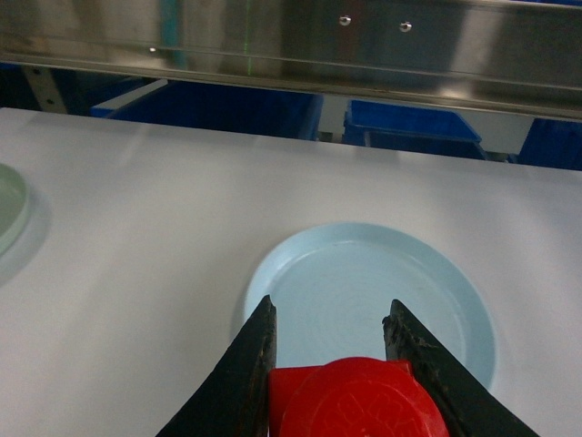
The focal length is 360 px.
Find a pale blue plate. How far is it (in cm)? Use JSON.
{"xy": [332, 278], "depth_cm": 30.8}
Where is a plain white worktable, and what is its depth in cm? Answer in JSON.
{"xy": [155, 223], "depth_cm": 35.0}
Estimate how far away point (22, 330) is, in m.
0.264
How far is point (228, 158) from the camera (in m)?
0.434
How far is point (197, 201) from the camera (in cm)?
37.7
